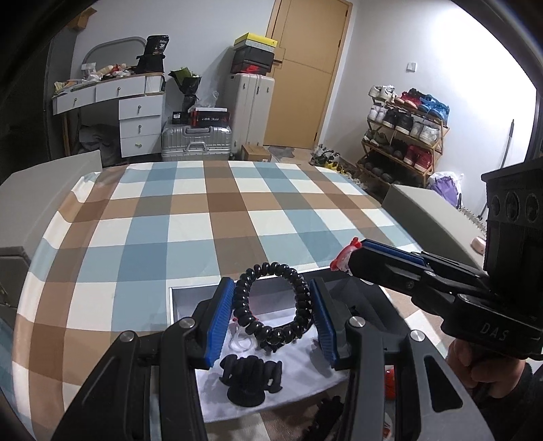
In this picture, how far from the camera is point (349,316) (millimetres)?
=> 82 millimetres
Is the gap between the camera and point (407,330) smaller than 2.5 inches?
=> No
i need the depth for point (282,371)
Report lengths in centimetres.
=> 15.6 centimetres
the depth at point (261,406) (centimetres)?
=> 12.7 centimetres
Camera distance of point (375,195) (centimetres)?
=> 148.9 centimetres
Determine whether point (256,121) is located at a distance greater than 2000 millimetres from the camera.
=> No
